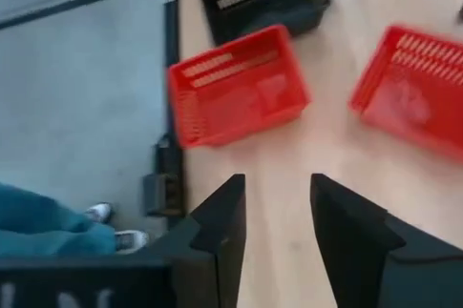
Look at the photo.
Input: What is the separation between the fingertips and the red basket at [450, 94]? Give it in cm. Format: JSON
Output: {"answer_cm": 33.4}
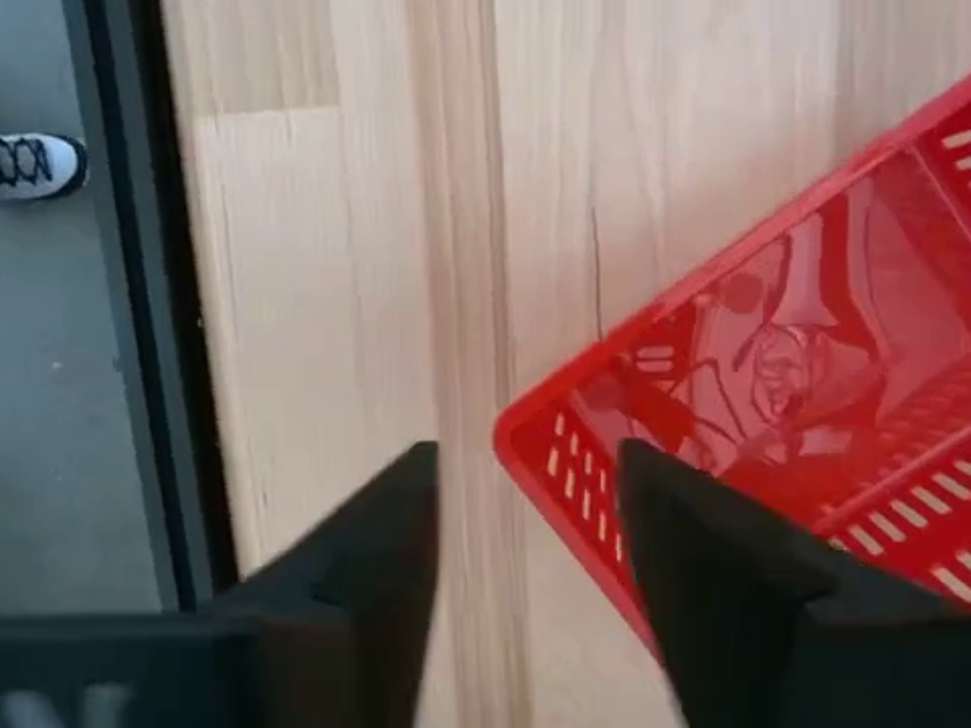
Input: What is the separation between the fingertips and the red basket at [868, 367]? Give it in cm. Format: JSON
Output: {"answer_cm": 14.1}
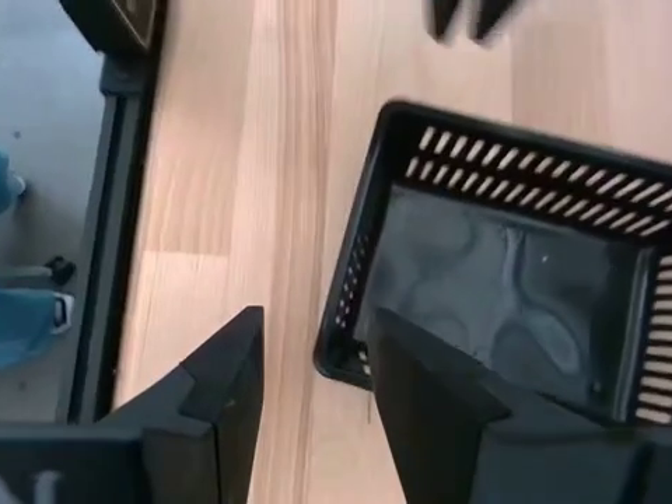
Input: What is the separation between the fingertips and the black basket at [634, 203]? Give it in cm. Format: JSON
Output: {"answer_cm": 17.0}
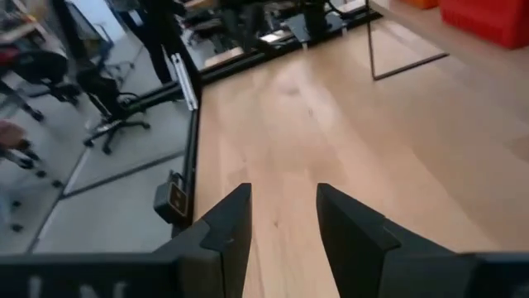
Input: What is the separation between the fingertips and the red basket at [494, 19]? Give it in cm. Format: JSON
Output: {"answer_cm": 25.6}
